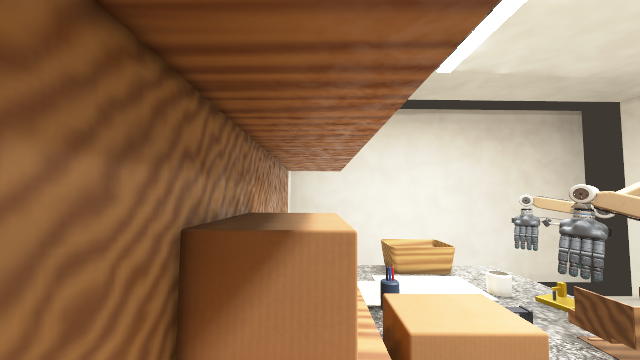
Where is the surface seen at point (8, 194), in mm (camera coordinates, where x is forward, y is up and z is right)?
(153, -8, -182)

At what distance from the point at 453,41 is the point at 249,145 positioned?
0.538 m

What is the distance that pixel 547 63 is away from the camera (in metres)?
2.585

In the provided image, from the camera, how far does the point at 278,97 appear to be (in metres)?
0.414

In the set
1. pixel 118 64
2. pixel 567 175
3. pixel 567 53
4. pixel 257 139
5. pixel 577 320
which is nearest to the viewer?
pixel 118 64

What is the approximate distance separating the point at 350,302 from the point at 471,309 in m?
0.503

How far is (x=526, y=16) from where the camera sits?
1.918m

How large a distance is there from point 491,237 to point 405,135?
207.4cm

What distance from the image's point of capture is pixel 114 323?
23.4 centimetres

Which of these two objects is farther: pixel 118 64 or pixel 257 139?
pixel 257 139

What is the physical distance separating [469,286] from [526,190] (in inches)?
150.39

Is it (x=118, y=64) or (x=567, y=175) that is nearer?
(x=118, y=64)

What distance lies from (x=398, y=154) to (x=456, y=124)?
1057mm

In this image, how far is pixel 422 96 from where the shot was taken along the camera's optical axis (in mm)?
3458

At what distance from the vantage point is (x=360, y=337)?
0.577m

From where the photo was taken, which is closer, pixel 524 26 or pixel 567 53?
pixel 524 26

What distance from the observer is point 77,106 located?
0.644 feet

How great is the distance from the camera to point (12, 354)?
0.511ft

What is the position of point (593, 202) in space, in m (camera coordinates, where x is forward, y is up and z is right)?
(0.924, -0.079, 0.965)

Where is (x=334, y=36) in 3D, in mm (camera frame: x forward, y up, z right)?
(255, 140, 14)

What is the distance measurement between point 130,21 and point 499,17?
7.921 ft

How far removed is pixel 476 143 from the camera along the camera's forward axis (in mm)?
4172

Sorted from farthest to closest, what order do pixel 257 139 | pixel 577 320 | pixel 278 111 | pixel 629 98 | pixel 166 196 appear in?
pixel 629 98 > pixel 577 320 > pixel 257 139 > pixel 278 111 > pixel 166 196
